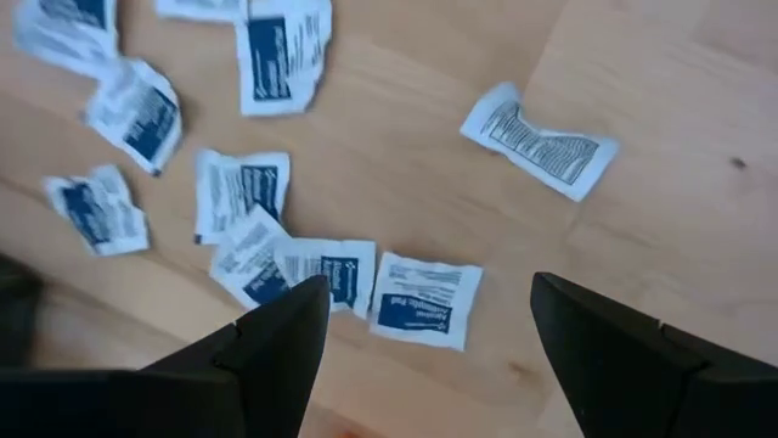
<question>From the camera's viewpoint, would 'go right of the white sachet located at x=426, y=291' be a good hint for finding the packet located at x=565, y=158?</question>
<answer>Yes</answer>
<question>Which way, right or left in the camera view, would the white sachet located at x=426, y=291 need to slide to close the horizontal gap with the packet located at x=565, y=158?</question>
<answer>Right</answer>
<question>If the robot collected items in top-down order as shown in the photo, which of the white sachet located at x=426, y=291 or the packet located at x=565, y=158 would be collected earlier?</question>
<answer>The packet</answer>
